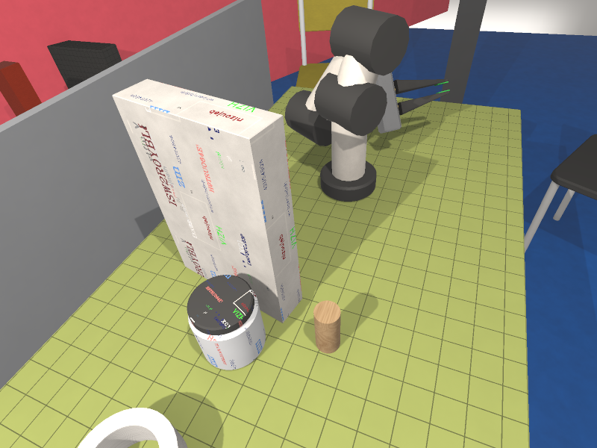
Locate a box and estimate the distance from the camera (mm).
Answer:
(219, 186), 407 mm

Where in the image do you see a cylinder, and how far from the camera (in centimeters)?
(327, 326), 45.1 centimeters

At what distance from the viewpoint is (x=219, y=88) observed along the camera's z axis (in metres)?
0.922

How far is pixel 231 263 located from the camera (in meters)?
0.510

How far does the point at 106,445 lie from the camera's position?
1.314ft

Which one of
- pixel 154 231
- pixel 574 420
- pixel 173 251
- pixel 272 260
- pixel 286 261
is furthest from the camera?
pixel 574 420

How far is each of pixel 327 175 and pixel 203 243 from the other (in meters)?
0.306

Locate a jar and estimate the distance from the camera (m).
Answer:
(227, 321), 0.429 m

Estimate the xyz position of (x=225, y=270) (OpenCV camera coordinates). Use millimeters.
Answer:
(-105, 67, 538)

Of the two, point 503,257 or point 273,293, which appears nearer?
point 273,293

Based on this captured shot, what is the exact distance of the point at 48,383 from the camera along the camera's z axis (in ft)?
1.618

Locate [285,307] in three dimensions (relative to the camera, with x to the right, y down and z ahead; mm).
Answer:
(-18, 117, 522)

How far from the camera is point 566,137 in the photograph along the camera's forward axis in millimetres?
2337

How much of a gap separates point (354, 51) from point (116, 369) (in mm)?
569

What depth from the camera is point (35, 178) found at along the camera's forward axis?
550mm

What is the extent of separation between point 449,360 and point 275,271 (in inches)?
9.91

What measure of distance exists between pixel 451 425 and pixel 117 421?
371 mm

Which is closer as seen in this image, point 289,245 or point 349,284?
point 289,245

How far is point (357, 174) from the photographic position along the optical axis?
704mm

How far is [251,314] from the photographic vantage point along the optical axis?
448mm
